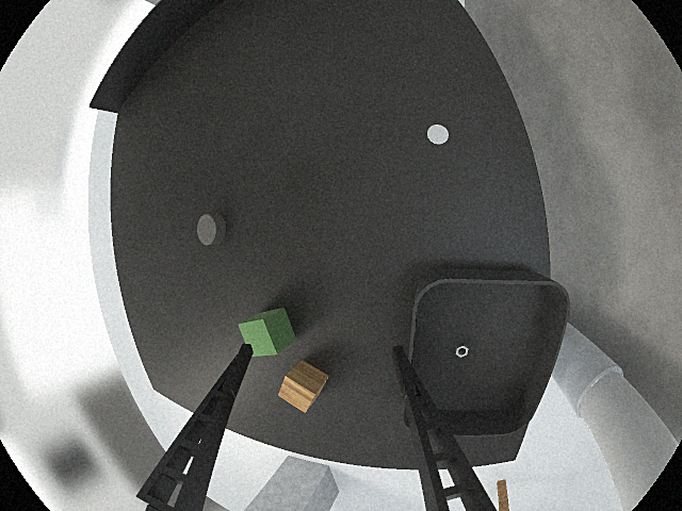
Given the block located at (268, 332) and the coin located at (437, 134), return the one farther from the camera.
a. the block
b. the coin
a
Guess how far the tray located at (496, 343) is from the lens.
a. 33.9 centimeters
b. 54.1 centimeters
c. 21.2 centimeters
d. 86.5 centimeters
c
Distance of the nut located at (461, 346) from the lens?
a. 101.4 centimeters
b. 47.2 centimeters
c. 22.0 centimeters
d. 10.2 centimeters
c
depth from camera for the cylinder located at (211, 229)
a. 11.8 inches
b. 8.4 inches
a
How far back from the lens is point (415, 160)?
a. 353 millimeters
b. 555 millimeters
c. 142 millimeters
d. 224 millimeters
d
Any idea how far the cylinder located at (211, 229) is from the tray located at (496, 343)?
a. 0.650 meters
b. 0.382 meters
b
